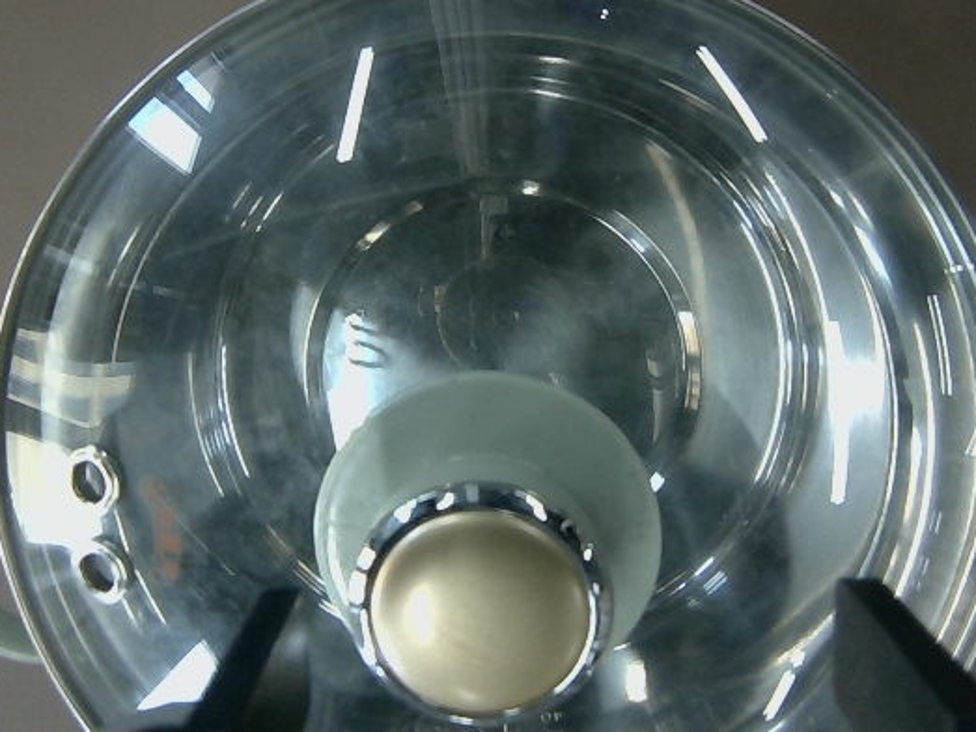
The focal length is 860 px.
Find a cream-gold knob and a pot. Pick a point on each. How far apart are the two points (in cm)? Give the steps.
Cream-gold knob: at (484, 619), depth ≈ 13.8 cm
Pot: at (504, 301), depth ≈ 28.1 cm
Gap across the image ≈ 4.7 cm
Depth gap = 28.1 - 13.8 = 14.3 cm
Distance = √(gap across the image² + depth gap²) = √(4.7² + 14.3²) = 15.1 cm
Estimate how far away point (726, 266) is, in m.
0.255
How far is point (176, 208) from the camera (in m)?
0.211
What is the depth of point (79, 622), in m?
0.210
